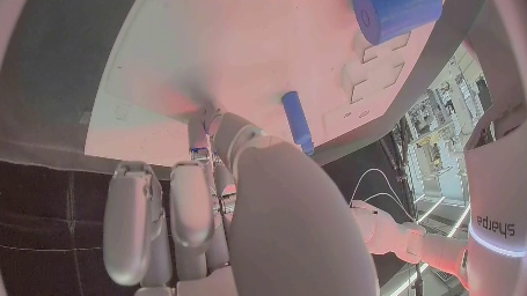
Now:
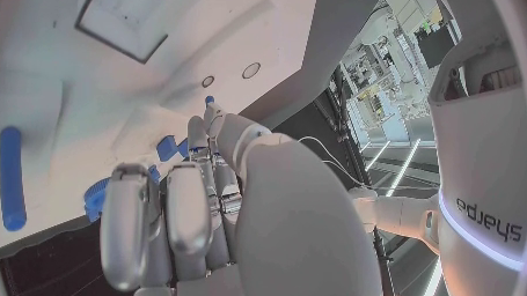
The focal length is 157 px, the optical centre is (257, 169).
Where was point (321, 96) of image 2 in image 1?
[386, 136]
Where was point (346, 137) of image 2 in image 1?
[405, 178]
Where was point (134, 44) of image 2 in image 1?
[353, 96]
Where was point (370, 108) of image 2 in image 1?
[428, 156]
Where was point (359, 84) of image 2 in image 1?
[420, 130]
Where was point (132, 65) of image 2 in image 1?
[332, 96]
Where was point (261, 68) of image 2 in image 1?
[366, 112]
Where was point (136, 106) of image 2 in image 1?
[315, 114]
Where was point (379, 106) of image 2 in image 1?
[438, 157]
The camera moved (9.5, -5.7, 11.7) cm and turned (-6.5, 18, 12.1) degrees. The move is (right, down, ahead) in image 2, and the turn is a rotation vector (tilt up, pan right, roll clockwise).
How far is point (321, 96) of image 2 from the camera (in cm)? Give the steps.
Match in image 1: (386, 136)
Lens distortion: too large to triangulate
Estimated depth ≈ 68.9 cm
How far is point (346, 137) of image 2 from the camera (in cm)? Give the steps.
Match in image 1: (405, 178)
Lens distortion: too large to triangulate
Estimated depth ≈ 65.4 cm
